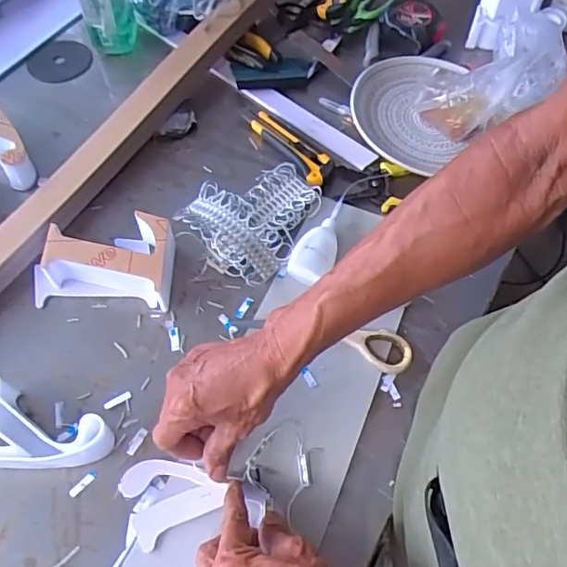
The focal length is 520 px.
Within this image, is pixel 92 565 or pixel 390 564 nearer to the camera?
pixel 92 565

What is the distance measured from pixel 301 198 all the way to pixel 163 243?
0.167 metres

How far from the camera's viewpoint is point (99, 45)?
0.725 m

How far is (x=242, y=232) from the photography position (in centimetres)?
55.1

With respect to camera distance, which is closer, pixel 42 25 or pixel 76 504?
pixel 76 504

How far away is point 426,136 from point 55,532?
581mm

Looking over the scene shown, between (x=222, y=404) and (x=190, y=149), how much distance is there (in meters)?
0.381

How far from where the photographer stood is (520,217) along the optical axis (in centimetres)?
36.4

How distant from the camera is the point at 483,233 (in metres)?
0.366

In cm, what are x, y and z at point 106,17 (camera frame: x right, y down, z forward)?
(-22.8, -34.2, 67.3)

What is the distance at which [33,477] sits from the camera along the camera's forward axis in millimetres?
455

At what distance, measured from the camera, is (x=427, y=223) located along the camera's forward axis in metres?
0.370

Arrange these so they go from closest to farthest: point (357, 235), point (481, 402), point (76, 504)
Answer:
1. point (481, 402)
2. point (76, 504)
3. point (357, 235)

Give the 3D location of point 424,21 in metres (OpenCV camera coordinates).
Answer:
(0.202, -0.375, 0.750)

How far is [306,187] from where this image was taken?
2.000 ft

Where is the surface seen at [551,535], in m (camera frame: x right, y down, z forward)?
(0.120, 0.113, 0.235)

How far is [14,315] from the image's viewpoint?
53.5cm

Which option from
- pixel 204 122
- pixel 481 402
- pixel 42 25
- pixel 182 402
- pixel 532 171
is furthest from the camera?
pixel 42 25

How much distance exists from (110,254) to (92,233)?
97mm

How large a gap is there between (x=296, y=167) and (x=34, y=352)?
349 mm

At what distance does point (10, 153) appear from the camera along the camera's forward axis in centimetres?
59.2

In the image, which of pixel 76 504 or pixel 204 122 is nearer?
pixel 76 504

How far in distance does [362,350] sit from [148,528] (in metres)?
0.244
